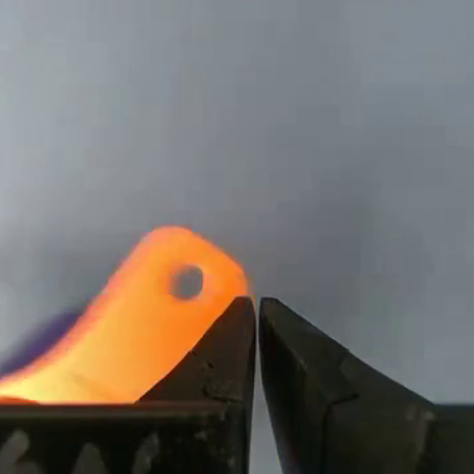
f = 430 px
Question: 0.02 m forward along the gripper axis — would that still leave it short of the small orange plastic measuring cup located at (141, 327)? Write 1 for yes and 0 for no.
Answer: 1

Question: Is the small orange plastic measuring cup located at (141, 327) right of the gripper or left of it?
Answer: Left.

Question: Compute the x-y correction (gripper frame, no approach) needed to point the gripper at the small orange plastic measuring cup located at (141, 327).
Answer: 0.039 m left, 0.029 m down.

